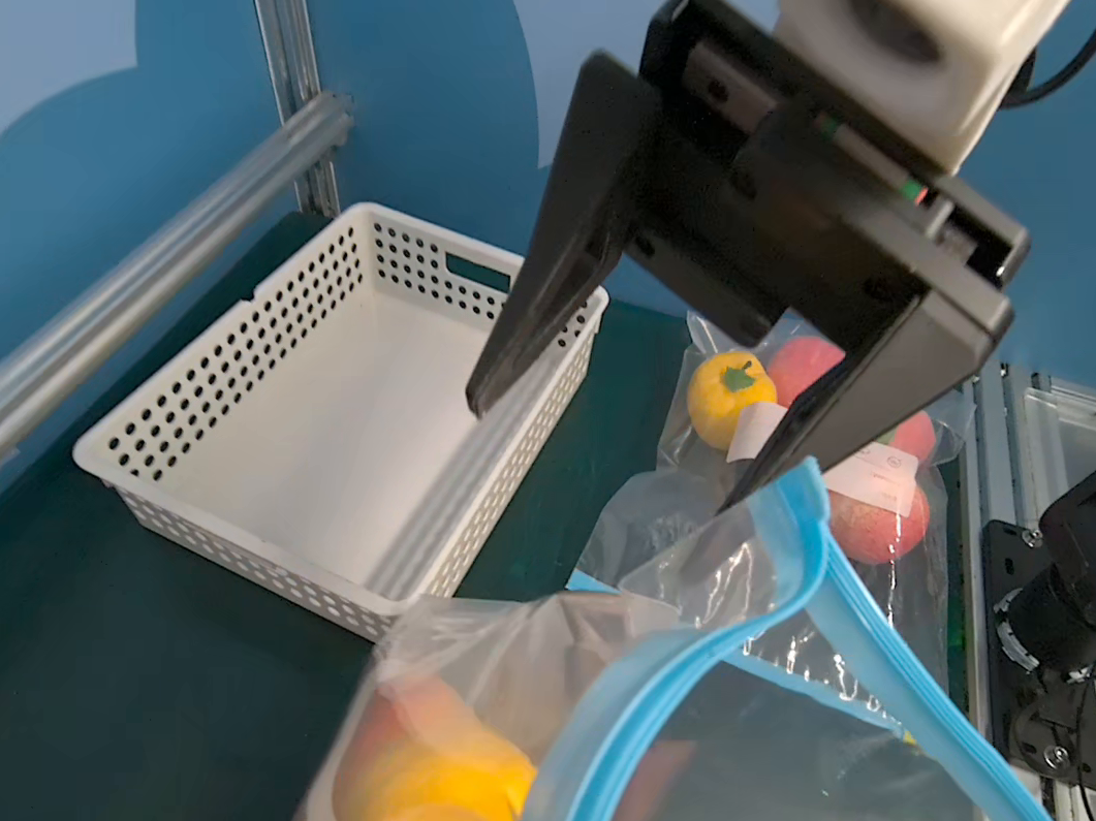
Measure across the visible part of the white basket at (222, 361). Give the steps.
Physical size ≈ 24.5 cm
Edges: (218, 319), (513, 492)
Size in pixels = √((513 − 218)² + (492 − 319)²) = 342 px
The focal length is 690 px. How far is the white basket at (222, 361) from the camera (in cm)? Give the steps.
Distance = focal length × physical size / size in pixels = 690 × 24.5 / 342 = 49.4 cm
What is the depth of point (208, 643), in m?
0.45
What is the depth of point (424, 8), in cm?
61.4
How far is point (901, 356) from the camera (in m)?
0.15
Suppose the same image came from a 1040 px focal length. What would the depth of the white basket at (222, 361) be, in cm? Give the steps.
Distance = focal length × physical size / size in pixels = 1040 × 24.5 / 342 = 74.5 cm
